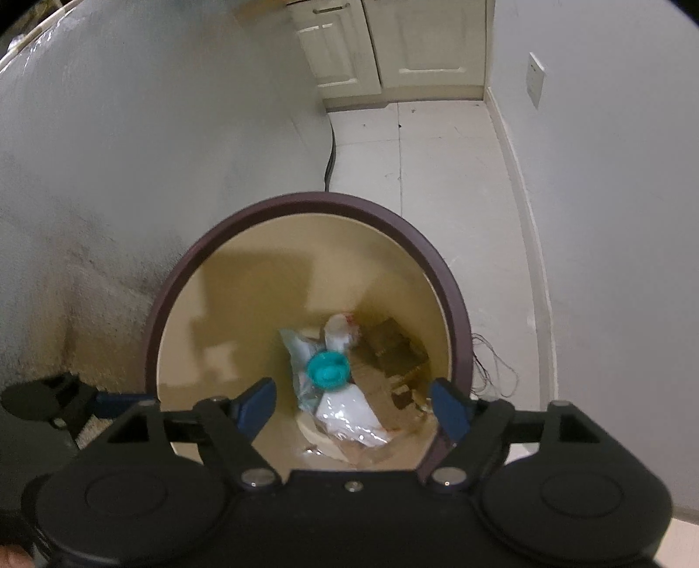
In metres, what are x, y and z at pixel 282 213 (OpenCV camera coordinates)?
(-0.058, -0.069, 0.242)

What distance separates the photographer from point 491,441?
0.227ft

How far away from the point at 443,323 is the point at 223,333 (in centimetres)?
21.6

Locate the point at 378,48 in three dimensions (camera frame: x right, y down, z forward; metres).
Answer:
(0.064, -0.761, 0.753)

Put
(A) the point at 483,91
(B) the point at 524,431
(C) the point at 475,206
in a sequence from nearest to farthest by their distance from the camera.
(B) the point at 524,431
(C) the point at 475,206
(A) the point at 483,91

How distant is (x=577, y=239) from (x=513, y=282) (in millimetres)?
253

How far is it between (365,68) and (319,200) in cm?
88.9

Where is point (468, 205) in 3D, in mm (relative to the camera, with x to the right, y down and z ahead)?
(288, -251, 783)

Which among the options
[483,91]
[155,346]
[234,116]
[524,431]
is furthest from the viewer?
[483,91]

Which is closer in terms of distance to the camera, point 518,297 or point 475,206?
point 518,297

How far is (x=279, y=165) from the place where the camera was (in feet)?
2.027

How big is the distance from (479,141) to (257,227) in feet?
2.823

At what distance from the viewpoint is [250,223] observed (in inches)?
9.65

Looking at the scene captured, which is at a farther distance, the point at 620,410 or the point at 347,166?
the point at 347,166

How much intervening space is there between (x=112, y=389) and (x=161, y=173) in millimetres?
259

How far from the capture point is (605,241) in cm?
35.5

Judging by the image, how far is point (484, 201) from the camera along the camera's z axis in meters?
0.777

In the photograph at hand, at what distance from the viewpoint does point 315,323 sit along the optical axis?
0.411 metres

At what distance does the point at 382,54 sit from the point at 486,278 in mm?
735

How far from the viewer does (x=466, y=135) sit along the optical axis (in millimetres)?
861

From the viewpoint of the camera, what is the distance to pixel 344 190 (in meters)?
0.877

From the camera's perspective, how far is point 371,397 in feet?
1.210

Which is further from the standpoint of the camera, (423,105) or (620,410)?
(423,105)
